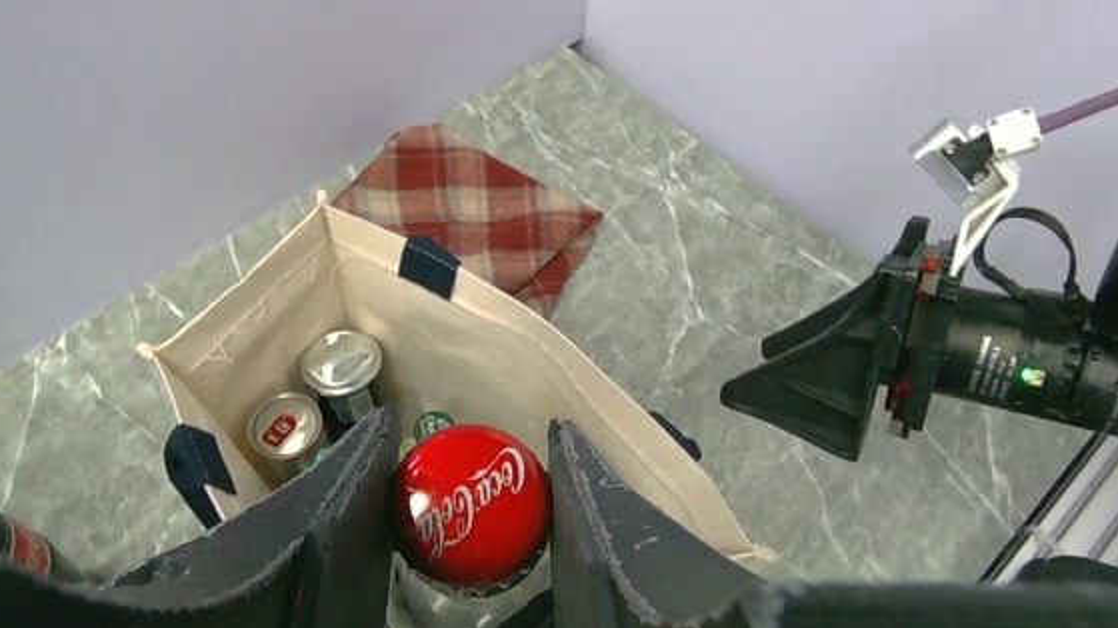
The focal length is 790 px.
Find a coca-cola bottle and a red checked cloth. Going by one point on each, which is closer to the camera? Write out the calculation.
Coca-cola bottle: pixel (447, 519), depth ≈ 9.3 cm
Red checked cloth: pixel (523, 235), depth ≈ 76.5 cm
Compare the depths: 9.3 < 76.5
Closer: coca-cola bottle
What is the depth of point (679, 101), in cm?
92.3
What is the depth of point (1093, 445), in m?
0.712
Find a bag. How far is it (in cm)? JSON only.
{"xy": [469, 353], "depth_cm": 51.9}
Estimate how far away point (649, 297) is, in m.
0.774
